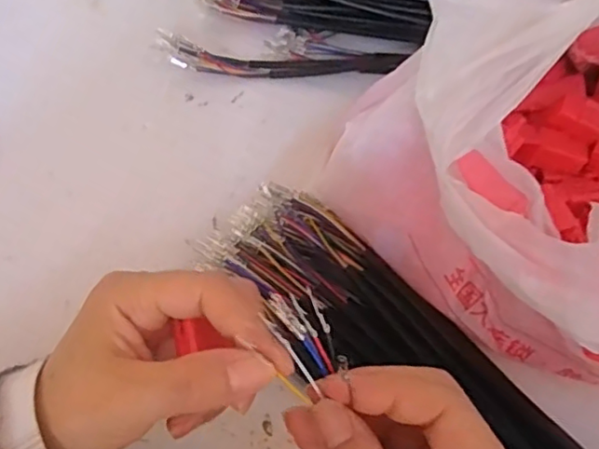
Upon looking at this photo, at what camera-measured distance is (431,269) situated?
32.4cm

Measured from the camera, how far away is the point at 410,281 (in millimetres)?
332

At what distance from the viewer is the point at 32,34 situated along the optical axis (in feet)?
1.361

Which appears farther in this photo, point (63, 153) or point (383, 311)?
point (63, 153)

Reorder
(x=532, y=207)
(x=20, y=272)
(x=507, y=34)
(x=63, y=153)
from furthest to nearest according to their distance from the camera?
(x=63, y=153) → (x=20, y=272) → (x=532, y=207) → (x=507, y=34)

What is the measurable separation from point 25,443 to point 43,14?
1.103ft

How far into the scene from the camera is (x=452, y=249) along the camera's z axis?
0.321 meters

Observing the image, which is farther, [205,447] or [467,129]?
[205,447]

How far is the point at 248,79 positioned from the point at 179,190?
101 mm

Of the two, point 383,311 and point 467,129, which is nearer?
point 467,129

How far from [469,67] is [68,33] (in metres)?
0.295

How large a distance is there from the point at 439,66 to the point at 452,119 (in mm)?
25

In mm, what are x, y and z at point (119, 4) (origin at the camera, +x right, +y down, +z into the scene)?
(-137, -165, 441)

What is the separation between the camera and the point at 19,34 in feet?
1.356

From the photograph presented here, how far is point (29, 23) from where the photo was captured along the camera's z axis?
419mm

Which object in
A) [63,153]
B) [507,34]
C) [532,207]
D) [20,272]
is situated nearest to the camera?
[507,34]

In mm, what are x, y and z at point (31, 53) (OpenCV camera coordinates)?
(-192, -122, 407)

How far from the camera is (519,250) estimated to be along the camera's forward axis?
0.266m

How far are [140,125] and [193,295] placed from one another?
8.22 inches

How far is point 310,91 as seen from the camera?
16.37 inches

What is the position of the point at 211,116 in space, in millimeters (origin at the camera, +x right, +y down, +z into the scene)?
(-61, -72, 401)

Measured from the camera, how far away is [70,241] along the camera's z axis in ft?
1.106

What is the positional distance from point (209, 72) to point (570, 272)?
26.2 centimetres
